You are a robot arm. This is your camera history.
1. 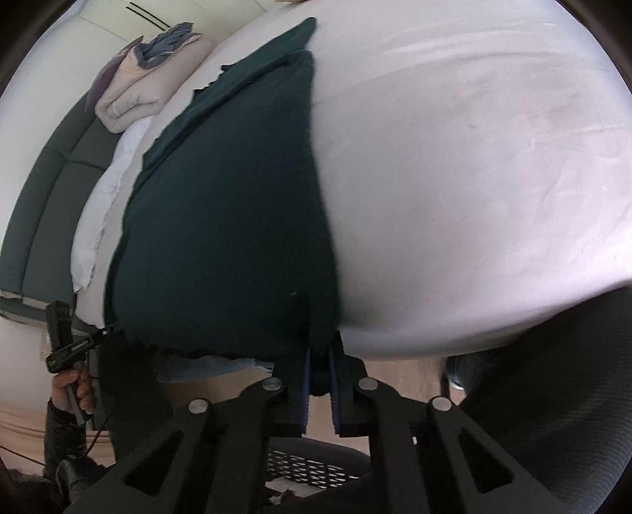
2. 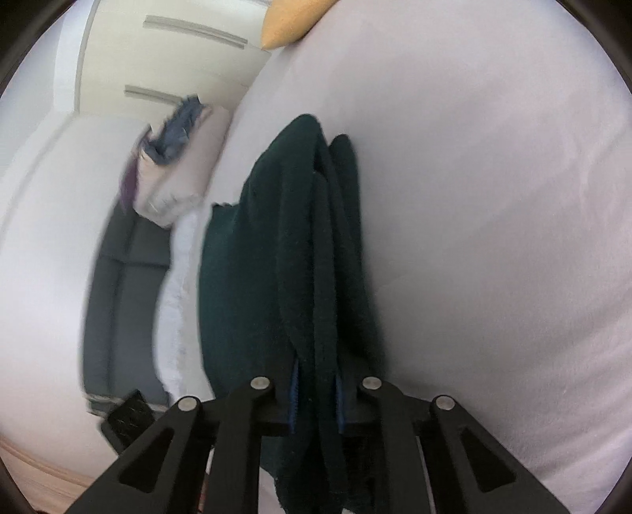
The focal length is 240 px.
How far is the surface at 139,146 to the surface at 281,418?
1.446 m
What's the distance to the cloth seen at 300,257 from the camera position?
0.113 m
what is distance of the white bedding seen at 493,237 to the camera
0.064 m
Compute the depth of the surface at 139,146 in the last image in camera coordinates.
0.888 m
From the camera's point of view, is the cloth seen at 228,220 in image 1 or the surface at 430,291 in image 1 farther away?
the cloth seen at 228,220 in image 1
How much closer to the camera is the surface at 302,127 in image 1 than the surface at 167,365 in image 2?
0.707 m
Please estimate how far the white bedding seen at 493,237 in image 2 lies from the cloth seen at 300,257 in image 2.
0.083 m
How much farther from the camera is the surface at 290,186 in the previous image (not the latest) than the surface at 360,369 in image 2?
0.038 m
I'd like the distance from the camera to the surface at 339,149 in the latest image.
0.141 m
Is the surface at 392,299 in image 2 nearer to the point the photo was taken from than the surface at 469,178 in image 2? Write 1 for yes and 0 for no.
0
